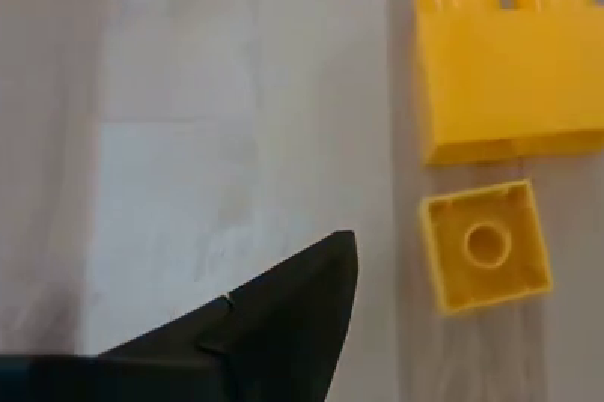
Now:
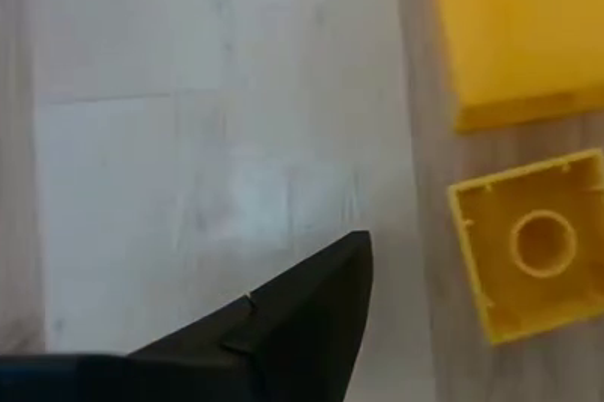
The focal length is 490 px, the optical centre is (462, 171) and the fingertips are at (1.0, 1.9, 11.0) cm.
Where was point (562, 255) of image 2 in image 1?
[500, 253]
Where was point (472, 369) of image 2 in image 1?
[426, 339]
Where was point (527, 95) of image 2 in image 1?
[481, 140]
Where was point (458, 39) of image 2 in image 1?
[435, 99]
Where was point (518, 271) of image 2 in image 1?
[468, 263]
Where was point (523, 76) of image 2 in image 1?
[478, 126]
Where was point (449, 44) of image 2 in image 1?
[429, 100]
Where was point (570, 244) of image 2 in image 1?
[505, 246]
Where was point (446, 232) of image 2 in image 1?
[414, 238]
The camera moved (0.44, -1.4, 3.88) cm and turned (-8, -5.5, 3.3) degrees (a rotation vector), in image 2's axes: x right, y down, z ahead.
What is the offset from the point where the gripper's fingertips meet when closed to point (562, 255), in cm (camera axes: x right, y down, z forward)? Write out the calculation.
Match in image 1: (500, 253)
Lens distortion: small
Without the rotation = (500, 253) rotated by (8, 5.5, -3.3) degrees = (550, 181)
Parallax in y = 181 - 255 = -74 px
Pixels from centre = 181 - 171 = 10 px
Depth = (focal length * move down - pixels from centre * move ahead) / parallax = (490 * (-1.4) - 10 * 3.88) / (-74) = (-686 - 38.8) / (-74) = -724.8 / (-74) = 9.8 cm
Right of the camera = (x - centre x) * depth / focal length = (562 - 462) * 9.8 / 490 = 2.0 cm
Down from the camera = (y - centre y) * depth / focal length = (255 - 171) * 9.8 / 490 = 1.7 cm
From the fingertips = (right, down, depth) - fingertips = (2.0, 1.7, 9.8) - (1.0, 1.9, 11.0) = (1.0, -0.2, -1.2) cm
Would the fingertips close on that exact spot? yes
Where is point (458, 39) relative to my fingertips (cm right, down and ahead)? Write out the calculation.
Match in image 1: (435, 99)
Lens distortion: small
Without the rotation = (435, 99) rotated by (8, 5.5, -3.3) degrees = (476, 28)
Parallax in x = 476 - 458 = 18 px
Pixels from centre = 476 - 462 = 14 px
Depth = (focal length * move right - pixels from centre * move ahead) / parallax = (490 * 0.44 - 14 * 3.88) / 18 = (215.6 - 54.32) / 18 = 161.28 / 18 = 9.0 cm
Right of the camera = (x - centre x) * depth / focal length = (458 - 462) * 9.0 / 490 = -0.1 cm
Down from the camera = (y - centre y) * depth / focal length = (39 - 171) * 9.0 / 490 = -2.4 cm
From the fingertips = (right, down, depth) - fingertips = (-0.1, -2.4, 9.0) - (1.0, 1.9, 11.0) = (-1.1, -4.3, -2.0) cm
Would the fingertips close on that exact spot? no
